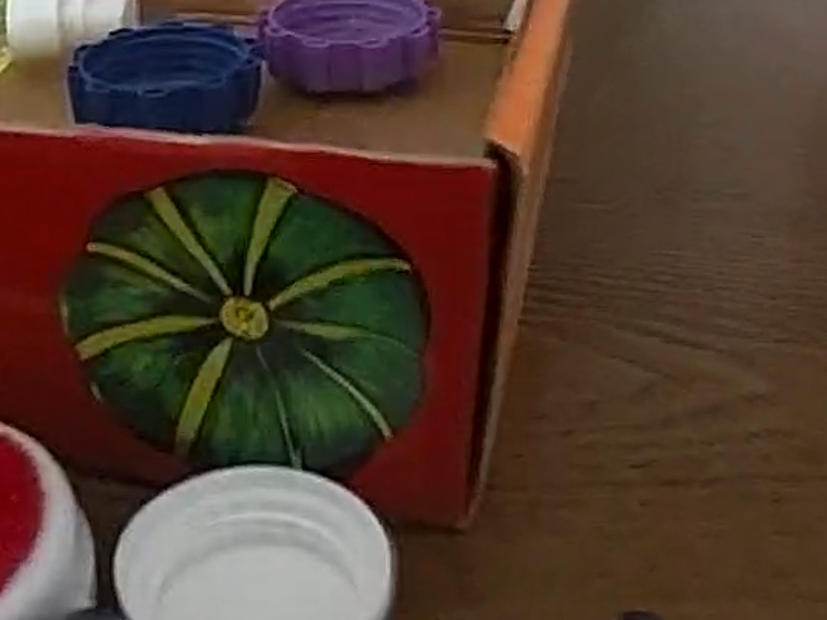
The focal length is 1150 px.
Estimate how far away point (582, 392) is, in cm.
22.1
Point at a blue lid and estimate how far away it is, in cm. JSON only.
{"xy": [176, 73], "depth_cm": 31.0}
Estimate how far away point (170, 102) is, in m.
0.284
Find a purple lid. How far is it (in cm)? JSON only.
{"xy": [347, 39], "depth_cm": 30.9}
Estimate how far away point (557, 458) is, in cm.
20.7
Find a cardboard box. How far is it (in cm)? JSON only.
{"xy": [304, 289], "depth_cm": 16.4}
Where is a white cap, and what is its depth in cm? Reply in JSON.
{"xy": [253, 582], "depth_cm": 16.2}
